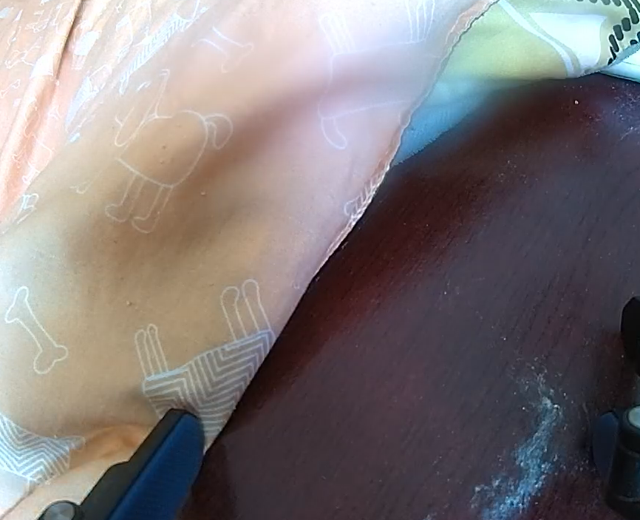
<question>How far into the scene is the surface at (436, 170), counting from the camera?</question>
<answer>approximately 0.19 meters</answer>
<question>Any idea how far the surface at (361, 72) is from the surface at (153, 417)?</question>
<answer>approximately 0.11 meters</answer>
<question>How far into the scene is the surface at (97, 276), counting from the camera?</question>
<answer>approximately 0.11 meters</answer>
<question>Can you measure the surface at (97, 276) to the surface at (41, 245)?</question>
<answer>approximately 0.02 meters</answer>
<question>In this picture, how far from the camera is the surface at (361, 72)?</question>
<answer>approximately 0.12 meters</answer>
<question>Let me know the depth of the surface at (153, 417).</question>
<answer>approximately 0.11 meters</answer>
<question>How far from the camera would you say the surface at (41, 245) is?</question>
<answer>approximately 0.11 meters</answer>
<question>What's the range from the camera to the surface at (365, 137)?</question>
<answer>approximately 0.13 meters</answer>
